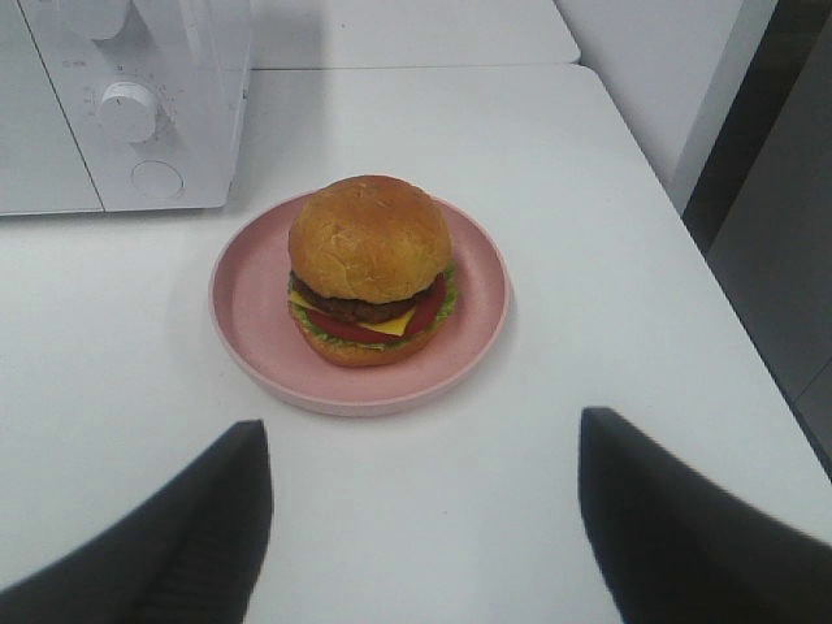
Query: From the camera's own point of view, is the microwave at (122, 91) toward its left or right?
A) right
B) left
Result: B
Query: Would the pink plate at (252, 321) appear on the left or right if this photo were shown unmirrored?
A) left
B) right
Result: A
